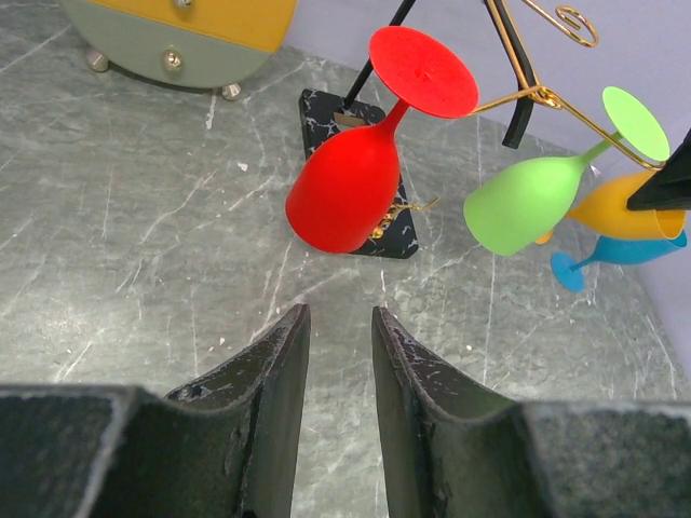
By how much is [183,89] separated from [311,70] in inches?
8.56

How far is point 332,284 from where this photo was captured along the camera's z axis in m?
0.493

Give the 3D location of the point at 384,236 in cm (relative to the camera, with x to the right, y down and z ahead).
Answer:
(5.1, -3.2, 53.8)

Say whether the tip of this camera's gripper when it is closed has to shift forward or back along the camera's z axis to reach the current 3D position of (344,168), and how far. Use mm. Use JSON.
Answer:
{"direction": "forward", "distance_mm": 157}

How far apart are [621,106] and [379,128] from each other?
20.7 centimetres

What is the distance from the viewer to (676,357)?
2.425ft

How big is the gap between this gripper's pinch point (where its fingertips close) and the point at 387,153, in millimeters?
185

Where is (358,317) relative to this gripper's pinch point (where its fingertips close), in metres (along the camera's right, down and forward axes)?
(0.015, 0.046, 0.338)

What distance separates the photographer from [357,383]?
0.448 meters

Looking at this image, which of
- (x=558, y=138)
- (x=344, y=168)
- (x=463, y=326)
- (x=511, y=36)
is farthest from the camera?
(x=558, y=138)

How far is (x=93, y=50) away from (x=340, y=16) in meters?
0.352

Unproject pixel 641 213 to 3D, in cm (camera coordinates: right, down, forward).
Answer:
(33.2, -5.4, 46.7)

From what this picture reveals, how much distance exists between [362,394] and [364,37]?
0.550 m

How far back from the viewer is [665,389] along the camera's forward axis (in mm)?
682

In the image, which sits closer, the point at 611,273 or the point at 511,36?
the point at 511,36

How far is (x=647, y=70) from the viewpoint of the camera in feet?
2.463

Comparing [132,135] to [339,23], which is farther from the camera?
[339,23]

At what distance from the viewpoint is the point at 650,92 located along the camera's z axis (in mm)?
792

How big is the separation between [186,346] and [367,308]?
20.7cm

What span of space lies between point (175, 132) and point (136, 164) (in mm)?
69

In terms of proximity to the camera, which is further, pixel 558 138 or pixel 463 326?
pixel 558 138

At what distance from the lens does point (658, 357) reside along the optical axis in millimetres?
714

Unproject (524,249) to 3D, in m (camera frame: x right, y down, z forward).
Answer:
(0.294, -0.020, 0.688)

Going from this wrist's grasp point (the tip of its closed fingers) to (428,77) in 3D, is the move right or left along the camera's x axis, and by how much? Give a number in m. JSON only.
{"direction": "right", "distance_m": 0.049}

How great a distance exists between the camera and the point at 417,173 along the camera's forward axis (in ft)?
2.160

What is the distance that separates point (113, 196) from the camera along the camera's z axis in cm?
42.6

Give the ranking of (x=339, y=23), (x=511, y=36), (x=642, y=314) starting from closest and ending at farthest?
(x=511, y=36) < (x=339, y=23) < (x=642, y=314)
